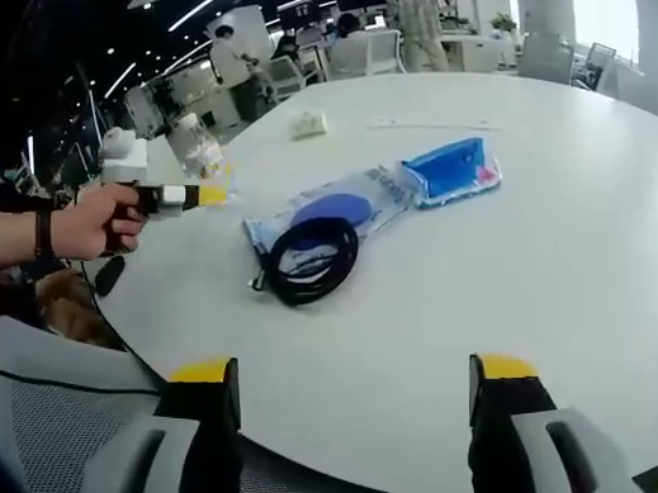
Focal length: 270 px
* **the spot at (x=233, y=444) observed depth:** 6.9 cm
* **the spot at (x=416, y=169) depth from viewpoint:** 32.2 cm
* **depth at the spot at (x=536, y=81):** 61.1 cm
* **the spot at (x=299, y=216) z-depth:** 35.2 cm
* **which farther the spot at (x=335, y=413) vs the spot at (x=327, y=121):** the spot at (x=327, y=121)
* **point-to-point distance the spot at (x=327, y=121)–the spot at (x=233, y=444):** 68.0 cm
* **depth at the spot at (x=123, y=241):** 26.5 cm
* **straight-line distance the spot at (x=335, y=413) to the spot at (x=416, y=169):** 29.2 cm
